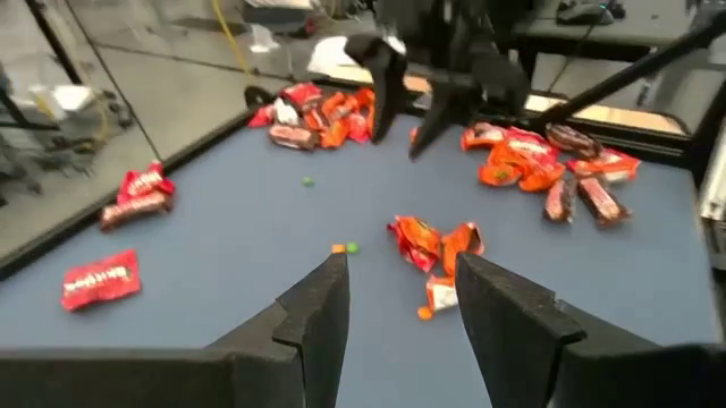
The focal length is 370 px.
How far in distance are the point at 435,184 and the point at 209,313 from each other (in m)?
0.341

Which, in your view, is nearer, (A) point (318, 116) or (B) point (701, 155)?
(B) point (701, 155)

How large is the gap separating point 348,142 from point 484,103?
0.335m

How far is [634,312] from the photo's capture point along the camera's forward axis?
36.3cm

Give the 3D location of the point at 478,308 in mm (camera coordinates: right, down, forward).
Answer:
(26, 24, 86)

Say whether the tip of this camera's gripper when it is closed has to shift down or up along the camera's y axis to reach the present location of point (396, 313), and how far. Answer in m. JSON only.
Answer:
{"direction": "down", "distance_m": 0.090}

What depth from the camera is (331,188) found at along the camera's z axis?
1.792 feet

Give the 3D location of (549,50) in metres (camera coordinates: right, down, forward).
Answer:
(0.456, -0.390, 0.904)

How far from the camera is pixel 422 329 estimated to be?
1.189 feet

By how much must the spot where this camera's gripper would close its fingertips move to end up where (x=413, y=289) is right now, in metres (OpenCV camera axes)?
(0.042, 0.070, 0.290)

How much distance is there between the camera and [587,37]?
849mm

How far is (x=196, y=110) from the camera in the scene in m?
2.856

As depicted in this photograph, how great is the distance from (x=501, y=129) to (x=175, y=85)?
342.4 cm

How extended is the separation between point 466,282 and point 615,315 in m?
0.361

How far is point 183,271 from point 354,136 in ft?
1.167

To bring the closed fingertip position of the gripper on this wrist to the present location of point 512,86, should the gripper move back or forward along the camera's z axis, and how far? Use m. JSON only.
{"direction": "forward", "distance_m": 0.185}

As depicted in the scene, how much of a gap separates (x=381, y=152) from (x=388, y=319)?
316 millimetres

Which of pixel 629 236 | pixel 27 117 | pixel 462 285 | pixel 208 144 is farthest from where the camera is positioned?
pixel 27 117

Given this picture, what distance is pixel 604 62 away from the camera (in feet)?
2.844

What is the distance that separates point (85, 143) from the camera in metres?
2.447

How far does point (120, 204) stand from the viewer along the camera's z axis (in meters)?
0.511

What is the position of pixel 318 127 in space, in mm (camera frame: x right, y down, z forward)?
(-85, -144, 659)

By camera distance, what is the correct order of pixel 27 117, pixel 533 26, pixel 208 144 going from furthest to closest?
pixel 27 117, pixel 533 26, pixel 208 144

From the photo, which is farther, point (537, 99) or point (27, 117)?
point (27, 117)

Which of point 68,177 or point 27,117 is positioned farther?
point 27,117

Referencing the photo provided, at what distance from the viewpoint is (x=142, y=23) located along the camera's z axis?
182.93 inches

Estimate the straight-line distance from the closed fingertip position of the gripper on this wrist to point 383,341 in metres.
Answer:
0.269
